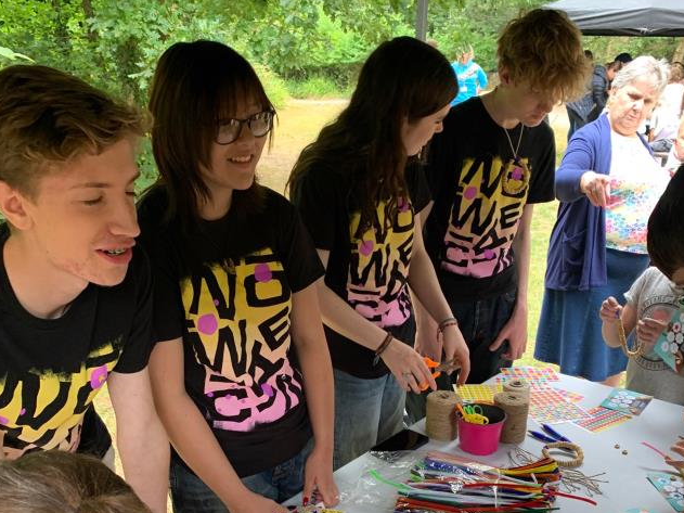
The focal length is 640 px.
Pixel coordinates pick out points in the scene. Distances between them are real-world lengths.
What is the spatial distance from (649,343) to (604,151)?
1240 millimetres

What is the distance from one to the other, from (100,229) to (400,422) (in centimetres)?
121

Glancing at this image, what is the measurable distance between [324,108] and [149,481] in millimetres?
5922

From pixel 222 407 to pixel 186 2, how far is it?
3.16 meters

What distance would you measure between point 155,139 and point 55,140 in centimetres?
34

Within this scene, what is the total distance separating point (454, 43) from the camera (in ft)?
17.9

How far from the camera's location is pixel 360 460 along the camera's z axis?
1493 mm

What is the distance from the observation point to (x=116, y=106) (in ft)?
3.50

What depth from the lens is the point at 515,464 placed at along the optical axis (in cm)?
148

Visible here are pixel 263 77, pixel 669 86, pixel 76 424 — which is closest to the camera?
pixel 76 424

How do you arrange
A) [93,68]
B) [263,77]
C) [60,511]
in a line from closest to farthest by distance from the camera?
[60,511] < [93,68] < [263,77]

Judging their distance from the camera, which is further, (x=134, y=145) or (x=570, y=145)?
(x=570, y=145)

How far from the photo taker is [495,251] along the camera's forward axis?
2.09 metres

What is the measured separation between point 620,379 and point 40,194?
128 inches

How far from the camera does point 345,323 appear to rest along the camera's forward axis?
1.69m

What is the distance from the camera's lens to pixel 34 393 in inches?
42.7

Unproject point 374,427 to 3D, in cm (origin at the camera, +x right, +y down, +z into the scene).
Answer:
(9, 48, 177)

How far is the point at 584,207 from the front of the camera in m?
3.10

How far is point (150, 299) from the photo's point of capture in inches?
47.8

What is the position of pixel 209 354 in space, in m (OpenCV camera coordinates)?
(-0.27, 0.20, 1.32)

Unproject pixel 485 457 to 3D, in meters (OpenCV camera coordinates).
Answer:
(0.34, 0.48, 1.52)

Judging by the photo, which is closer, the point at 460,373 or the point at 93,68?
the point at 460,373

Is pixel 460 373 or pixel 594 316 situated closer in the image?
pixel 460 373
